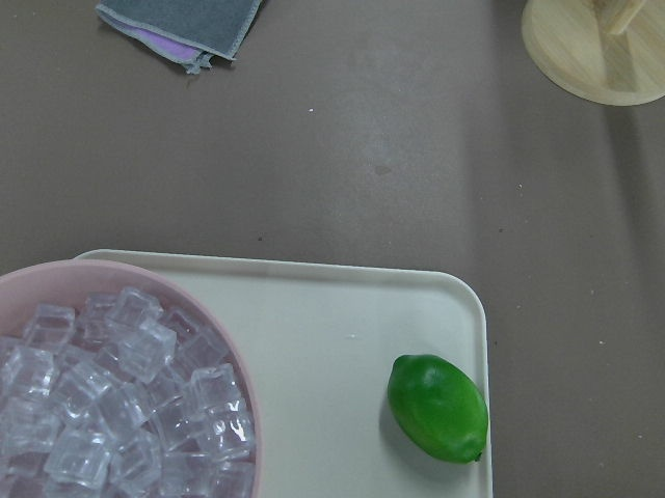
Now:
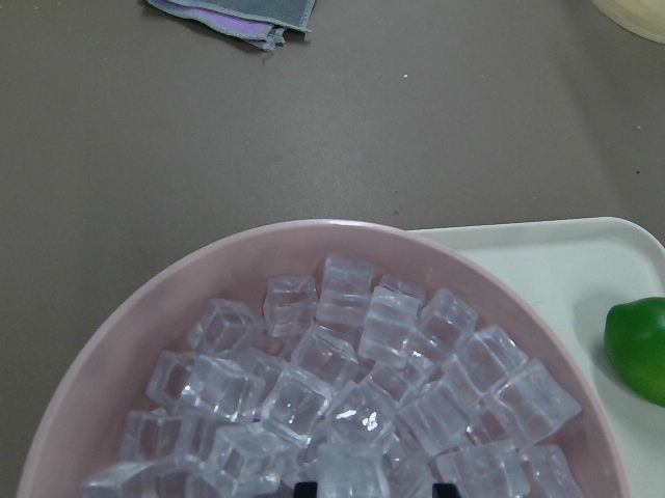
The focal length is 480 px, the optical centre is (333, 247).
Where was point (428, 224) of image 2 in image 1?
[285, 253]
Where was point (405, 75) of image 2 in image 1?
[311, 109]
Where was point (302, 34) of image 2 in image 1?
[228, 61]
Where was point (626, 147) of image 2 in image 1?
[499, 204]
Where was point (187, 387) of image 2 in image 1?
[5, 366]
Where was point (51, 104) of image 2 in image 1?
[8, 107]
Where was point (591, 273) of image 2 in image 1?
[415, 319]
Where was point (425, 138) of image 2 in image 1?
[309, 173]
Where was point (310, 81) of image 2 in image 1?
[223, 107]
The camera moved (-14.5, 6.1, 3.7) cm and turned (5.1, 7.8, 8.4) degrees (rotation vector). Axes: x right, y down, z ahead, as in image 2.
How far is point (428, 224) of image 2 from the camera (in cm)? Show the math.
Match in image 1: (285, 253)
Lens distortion: small
With the camera's turn undone = (285, 253) rotated by (-5.1, -7.8, -8.4) degrees = (222, 309)
Parallax in x = 222 - 428 = -206 px
Pixels from centre = 222 - 333 = -111 px
Depth = (focal length × move right - pixels from centre × move ahead) / parallax = (480 × (-14.5) - (-111) × 3.7) / (-206) = (-6960 - (-410.7)) / (-206) = -6549.3 / (-206) = 31.8 cm
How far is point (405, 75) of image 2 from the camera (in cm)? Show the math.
Match in image 1: (311, 109)
Lens distortion: small
With the camera's turn undone = (311, 109) rotated by (-5.1, -7.8, -8.4) degrees = (229, 161)
Parallax in x = 229 - 405 = -176 px
Pixels from centre = 229 - 333 = -104 px
Depth = (focal length × move right - pixels from centre × move ahead) / parallax = (480 × (-14.5) - (-104) × 3.7) / (-176) = (-6960 - (-384.8)) / (-176) = -6575.2 / (-176) = 37.4 cm
